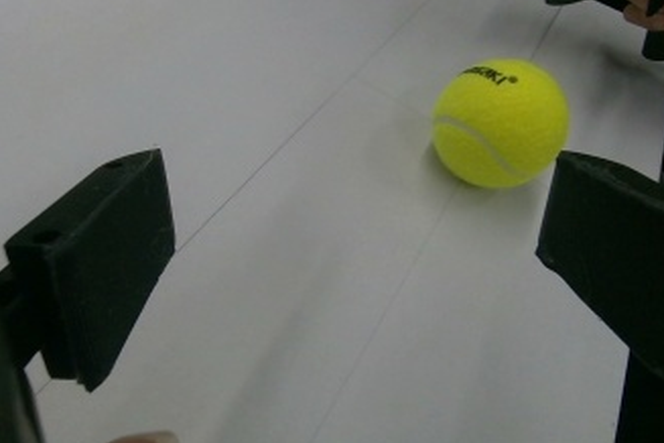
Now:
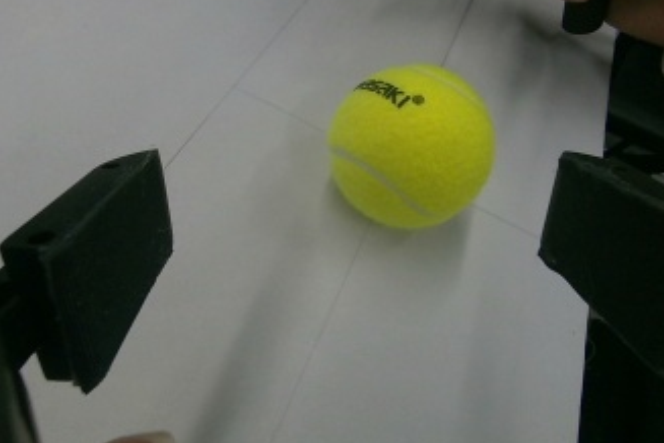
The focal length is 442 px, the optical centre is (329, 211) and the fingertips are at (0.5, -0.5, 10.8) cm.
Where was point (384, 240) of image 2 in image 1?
[471, 199]
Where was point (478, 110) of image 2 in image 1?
[559, 92]
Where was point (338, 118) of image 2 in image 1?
[445, 95]
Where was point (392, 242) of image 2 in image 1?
[478, 201]
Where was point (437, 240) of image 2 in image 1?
[518, 199]
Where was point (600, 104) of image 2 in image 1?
out of view
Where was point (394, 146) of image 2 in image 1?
[491, 112]
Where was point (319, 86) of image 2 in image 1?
[418, 83]
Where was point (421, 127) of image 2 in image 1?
[514, 99]
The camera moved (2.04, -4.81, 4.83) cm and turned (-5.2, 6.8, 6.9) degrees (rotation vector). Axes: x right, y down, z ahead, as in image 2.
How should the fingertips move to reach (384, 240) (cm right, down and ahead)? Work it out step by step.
Match in image 1: (471, 199)
Lens distortion: small
Without the rotation = (471, 199) rotated by (5.2, -6.8, -6.9) degrees = (411, 146)
Disparity in y = 146 - 240 = -94 px
Pixels from centre = 146 - 211 = -65 px
Depth = (focal length × move down - pixels from centre × move ahead) / disparity = (442 × (-4.81) - (-65) × 4.83) / (-94) = (-2126.02 - (-313.95)) / (-94) = -1812.07 / (-94) = 19.3 cm
Right of the camera = (x - centre x) × depth / focal length = (384 - 329) × 19.3 / 442 = 2.4 cm
Down from the camera = (y - centre y) × depth / focal length = (240 - 211) × 19.3 / 442 = 1.3 cm
Offset = (right, down, depth) - fingertips = (2.4, 1.3, 19.3) - (0.5, -0.5, 10.8) = (1.9, 1.8, 8.5) cm
Would closing now pinch that exact spot? no
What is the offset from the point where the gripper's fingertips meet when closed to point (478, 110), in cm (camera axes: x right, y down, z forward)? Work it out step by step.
Match in image 1: (559, 92)
Lens distortion: small
Without the rotation = (559, 92) rotated by (5.2, -6.8, -6.9) degrees = (484, 32)
Disparity in y = 32 - 110 = -78 px
Pixels from centre = 32 - 211 = -179 px
Depth = (focal length × move down - pixels from centre × move ahead) / disparity = (442 × (-4.81) - (-179) × 4.83) / (-78) = (-2126.02 - (-864.57)) / (-78) = -1261.45 / (-78) = 16.2 cm
Right of the camera = (x - centre x) × depth / focal length = (478 - 329) × 16.2 / 442 = 5.5 cm
Down from the camera = (y - centre y) × depth / focal length = (110 - 211) × 16.2 / 442 = -3.7 cm
Offset = (right, down, depth) - fingertips = (5.5, -3.7, 16.2) - (0.5, -0.5, 10.8) = (5.0, -3.2, 5.4) cm
Would closing now pinch that exact spot? no
